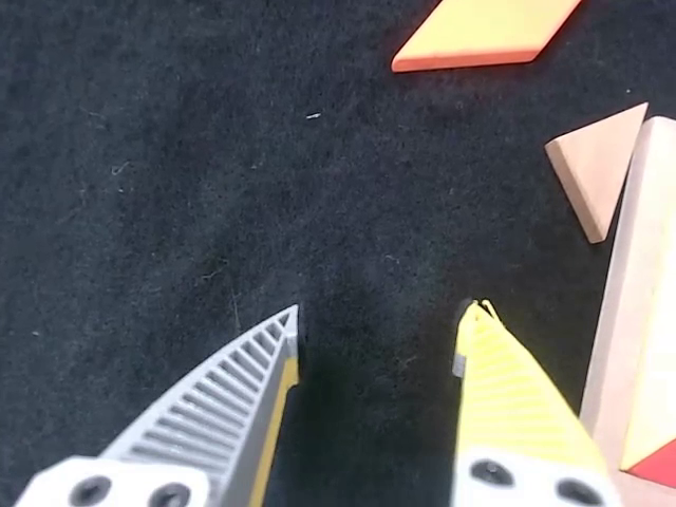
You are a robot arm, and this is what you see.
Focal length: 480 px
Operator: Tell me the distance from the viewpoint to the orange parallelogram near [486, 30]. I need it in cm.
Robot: 14.9 centimeters
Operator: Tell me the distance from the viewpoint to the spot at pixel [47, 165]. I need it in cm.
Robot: 14.1 centimeters
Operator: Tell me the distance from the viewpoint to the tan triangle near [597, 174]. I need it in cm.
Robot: 14.9 centimeters
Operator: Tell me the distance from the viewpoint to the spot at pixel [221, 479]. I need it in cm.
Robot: 7.6 centimeters
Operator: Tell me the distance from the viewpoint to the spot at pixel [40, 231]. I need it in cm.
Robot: 13.8 centimeters
